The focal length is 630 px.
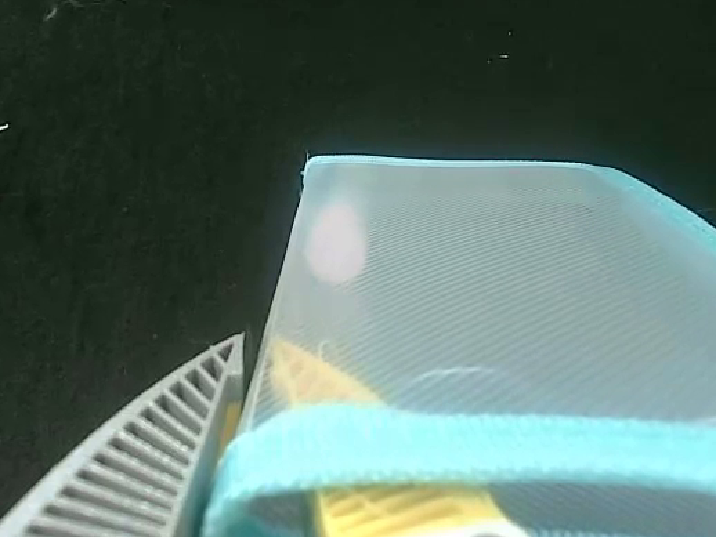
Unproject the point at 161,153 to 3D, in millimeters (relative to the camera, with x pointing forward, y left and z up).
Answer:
(257, 82, 48)

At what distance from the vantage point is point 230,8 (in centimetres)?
27.0

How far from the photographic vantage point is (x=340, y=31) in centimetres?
27.2

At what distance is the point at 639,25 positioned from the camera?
28.0cm

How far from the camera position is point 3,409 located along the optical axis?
23.9 cm

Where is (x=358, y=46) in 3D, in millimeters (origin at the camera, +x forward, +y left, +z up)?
(271, 0, 96)

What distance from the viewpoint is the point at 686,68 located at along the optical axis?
0.915 feet

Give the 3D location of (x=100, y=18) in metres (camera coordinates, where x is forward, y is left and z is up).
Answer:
(0.264, 0.110, 0.107)

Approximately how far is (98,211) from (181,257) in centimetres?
3.9

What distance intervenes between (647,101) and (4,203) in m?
0.272

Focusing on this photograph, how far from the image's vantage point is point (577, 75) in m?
0.276

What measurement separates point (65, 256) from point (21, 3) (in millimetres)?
113

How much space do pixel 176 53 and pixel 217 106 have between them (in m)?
0.030

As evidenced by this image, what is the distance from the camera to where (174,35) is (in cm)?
26.6

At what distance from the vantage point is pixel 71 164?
0.832ft

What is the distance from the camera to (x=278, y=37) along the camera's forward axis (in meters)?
0.269

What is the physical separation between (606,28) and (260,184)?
0.163m

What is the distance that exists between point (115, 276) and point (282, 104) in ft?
0.328
